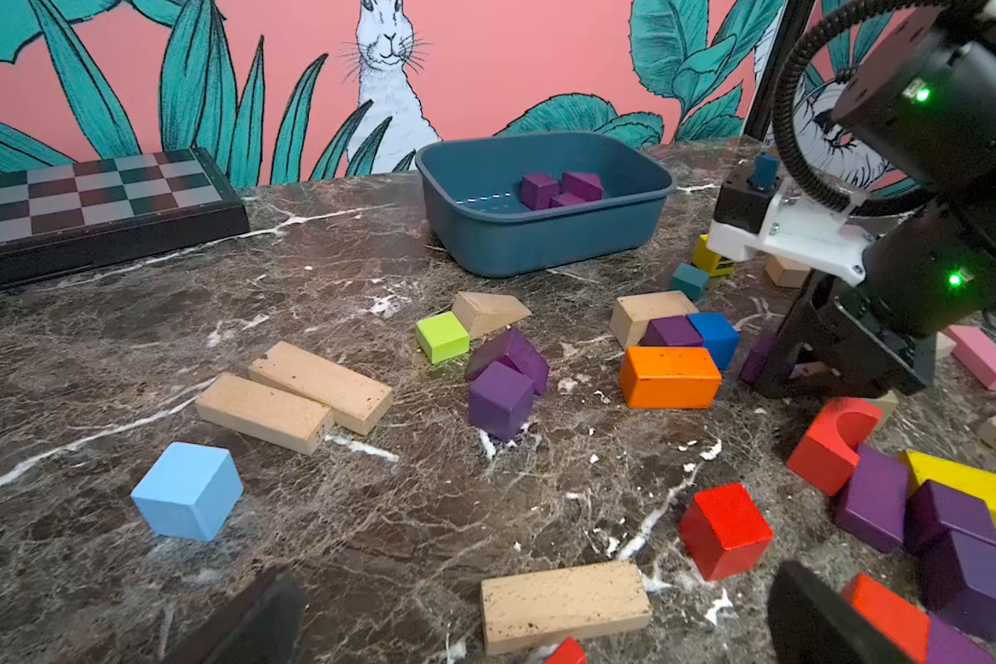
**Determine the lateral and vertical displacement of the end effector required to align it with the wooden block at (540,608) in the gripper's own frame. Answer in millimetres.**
right: 4, then down: 115

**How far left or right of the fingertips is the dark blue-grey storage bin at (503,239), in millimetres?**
left: 24

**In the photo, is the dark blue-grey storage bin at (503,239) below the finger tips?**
no

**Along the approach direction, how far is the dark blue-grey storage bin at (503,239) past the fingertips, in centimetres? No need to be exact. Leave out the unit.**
32

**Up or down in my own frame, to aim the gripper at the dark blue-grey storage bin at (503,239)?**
down

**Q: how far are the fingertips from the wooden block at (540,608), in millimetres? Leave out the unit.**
135

